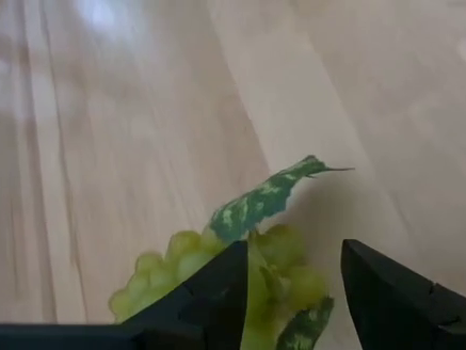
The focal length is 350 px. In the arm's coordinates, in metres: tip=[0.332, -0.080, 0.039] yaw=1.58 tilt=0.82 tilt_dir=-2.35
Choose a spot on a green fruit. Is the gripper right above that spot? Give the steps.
Green fruit: at (282, 247)
Where the gripper would land: (353, 254)
Error right in the image ≈ -0.014 m
Error up in the image ≈ 0.002 m
Image right, in the arm's axes = (cos(yaw), sin(yaw)) = (cos(1.58), sin(1.58)) = (-0.009, 1.000)
Image up, in the arm's axes = (-sin(yaw), cos(yaw)) = (-1.000, -0.009)
Move = error right * image right + error up * image up = -0.014 * (-0.009, 1.000) + 0.002 * (-1.000, -0.009) = (-0.002, -0.014) m
Target = tip + move = (0.332, -0.080) + (-0.002, -0.014) = (0.330, -0.094) m
Distance to move = sqrt((-0.002)^2 + (-0.014)^2) = 0.014 m
Lined up (within 0.02 m)? 0.014 < 0.02, so yes
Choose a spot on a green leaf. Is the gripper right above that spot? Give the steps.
Green leaf: at (293, 335)
Where the gripper would land: (353, 254)
Error right in the image ≈ -0.003 m
Error up in the image ≈ -0.027 m
Image right, in the arm's axes = (cos(yaw), sin(yaw)) = (cos(1.58), sin(1.58)) = (-0.009, 1.000)
Image up, in the arm's axes = (-sin(yaw), cos(yaw)) = (-1.000, -0.009)
Move = error right * image right + error up * image up = -0.003 * (-0.009, 1.000) + (-0.027) * (-1.000, -0.009) = (0.027, -0.003) m
Target = tip + move = (0.332, -0.080) + (0.027, -0.003) = (0.359, -0.083) m
Distance to move = sqrt(0.027^2 + (-0.003)^2) = 0.027 m
Lined up (within 0.02 m)? 0.027 >= 0.02, so no
